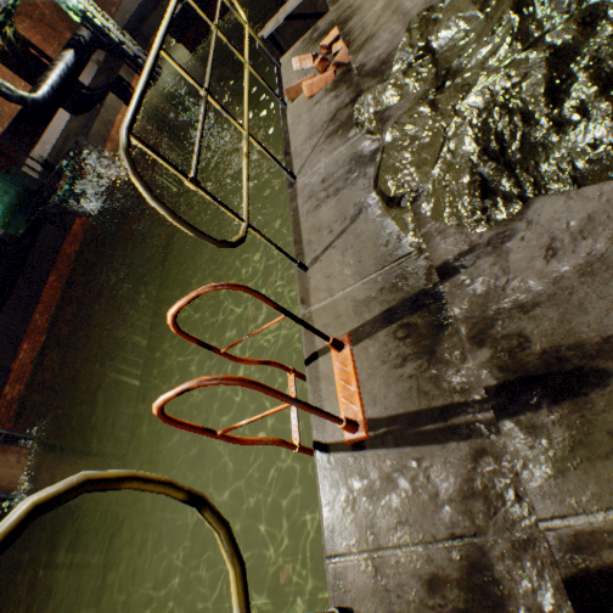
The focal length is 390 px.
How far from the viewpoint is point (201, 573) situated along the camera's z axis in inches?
341

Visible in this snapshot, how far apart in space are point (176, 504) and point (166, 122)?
18.9 m

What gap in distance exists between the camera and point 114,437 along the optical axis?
1092 cm

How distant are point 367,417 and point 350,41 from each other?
3184 millimetres

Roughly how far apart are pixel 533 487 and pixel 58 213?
1483 cm

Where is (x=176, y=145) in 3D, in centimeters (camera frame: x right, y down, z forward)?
(-698, -864, 2021)

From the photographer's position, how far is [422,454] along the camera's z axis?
1.58 meters

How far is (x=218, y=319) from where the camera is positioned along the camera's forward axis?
12.7m

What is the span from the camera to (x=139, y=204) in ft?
52.1

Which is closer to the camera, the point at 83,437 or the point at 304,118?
the point at 304,118

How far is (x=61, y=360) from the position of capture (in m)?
10.6

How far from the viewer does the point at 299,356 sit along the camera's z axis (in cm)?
963

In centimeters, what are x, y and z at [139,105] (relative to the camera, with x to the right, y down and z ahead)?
(-82, -99, 183)

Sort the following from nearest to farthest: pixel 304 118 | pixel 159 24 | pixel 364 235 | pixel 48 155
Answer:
pixel 364 235
pixel 304 118
pixel 48 155
pixel 159 24

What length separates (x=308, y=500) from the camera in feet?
26.2

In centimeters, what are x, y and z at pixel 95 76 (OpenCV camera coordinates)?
(-1181, -1287, 2071)

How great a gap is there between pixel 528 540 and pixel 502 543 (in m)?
0.08

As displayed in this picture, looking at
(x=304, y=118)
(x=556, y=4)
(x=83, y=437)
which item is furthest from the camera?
(x=83, y=437)

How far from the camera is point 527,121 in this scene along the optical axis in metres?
1.52

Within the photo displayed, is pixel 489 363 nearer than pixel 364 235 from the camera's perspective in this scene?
Yes

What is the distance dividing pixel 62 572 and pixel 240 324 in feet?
24.0

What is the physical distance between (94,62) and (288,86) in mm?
24243

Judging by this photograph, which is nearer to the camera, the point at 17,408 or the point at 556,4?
the point at 556,4
